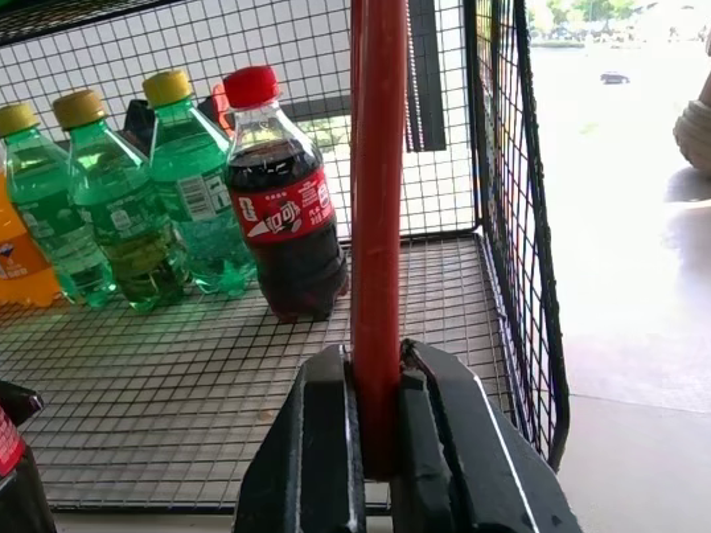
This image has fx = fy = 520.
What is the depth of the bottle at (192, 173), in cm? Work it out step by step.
Physical span ≈ 15.6 cm
Endpoints: (171, 71), (218, 291)
Span in pixels = √((218 − 171)² + (291 − 71)²) = 225 px
Depth = focal length × physical span / span in pixels = 520 × 15.6 / 225 = 36.1 cm
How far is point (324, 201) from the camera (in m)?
0.315
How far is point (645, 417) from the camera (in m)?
0.229
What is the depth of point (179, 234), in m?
0.387
